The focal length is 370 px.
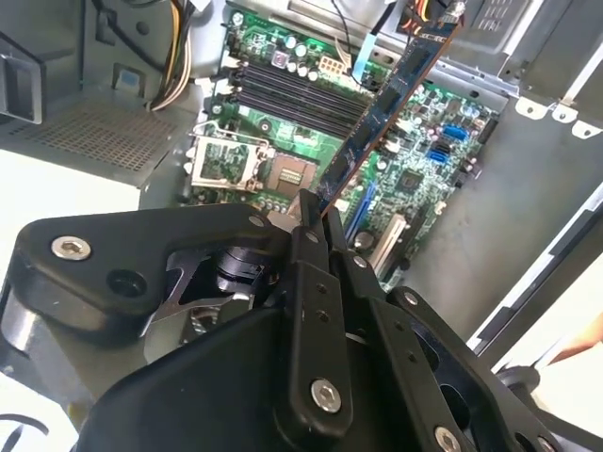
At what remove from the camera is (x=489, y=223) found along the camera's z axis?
0.31 m

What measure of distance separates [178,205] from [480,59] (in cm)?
28.8

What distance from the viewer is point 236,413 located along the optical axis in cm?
6.1

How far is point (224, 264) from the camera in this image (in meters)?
0.11

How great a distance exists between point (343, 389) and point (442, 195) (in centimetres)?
33.2

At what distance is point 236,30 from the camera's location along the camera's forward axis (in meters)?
0.29

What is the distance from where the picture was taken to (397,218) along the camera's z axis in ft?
1.21

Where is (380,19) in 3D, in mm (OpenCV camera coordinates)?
(60, -156, 279)

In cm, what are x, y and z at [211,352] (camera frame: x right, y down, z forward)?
(-1.6, 2.3, 6.9)

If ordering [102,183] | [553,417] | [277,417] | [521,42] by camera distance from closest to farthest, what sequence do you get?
[277,417]
[102,183]
[521,42]
[553,417]

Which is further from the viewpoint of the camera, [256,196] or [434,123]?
[256,196]

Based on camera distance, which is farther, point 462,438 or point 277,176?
point 277,176

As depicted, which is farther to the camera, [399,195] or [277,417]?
[399,195]

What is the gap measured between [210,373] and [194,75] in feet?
0.98

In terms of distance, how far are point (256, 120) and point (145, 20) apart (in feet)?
0.37

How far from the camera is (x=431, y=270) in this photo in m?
0.37

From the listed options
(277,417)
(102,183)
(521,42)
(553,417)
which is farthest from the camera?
(553,417)

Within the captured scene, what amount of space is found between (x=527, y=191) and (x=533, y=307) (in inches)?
3.59

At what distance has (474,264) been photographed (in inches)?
12.38

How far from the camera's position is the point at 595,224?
0.20m

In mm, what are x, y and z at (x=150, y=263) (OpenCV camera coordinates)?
(-32, 8, 78)

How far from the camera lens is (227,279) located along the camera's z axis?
0.11m

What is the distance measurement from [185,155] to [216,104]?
5.1cm
